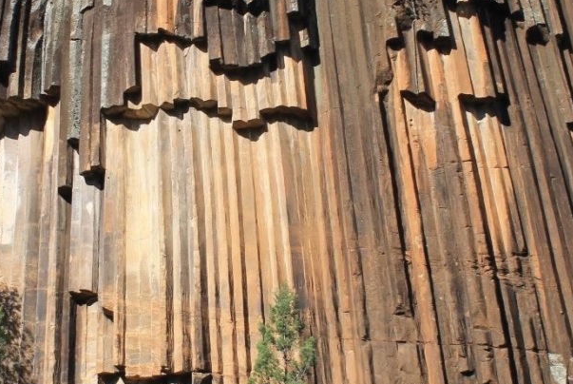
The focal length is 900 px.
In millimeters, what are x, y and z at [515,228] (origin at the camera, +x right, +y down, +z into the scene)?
(4270, 690, 17458)

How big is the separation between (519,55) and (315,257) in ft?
21.2

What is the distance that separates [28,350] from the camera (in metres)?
17.2

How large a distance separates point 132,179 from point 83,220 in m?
1.38

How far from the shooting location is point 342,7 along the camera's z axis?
765 inches

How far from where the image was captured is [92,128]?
18500mm

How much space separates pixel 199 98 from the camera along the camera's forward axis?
59.4 feet

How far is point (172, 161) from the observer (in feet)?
58.5

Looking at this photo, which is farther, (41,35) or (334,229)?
(41,35)

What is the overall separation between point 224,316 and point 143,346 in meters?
1.59

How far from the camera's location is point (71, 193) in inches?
740

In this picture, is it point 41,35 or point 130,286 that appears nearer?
point 130,286

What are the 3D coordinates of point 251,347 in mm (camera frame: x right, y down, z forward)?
(-644, 2811, 16285)

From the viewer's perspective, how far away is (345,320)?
16260 mm

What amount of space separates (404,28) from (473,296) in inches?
229

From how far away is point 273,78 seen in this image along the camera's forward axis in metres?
18.3

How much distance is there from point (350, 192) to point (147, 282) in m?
4.21

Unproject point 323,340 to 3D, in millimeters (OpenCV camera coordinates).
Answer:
(643, 2641, 16115)

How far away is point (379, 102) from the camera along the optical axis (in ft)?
59.7

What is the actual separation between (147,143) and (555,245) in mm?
8161
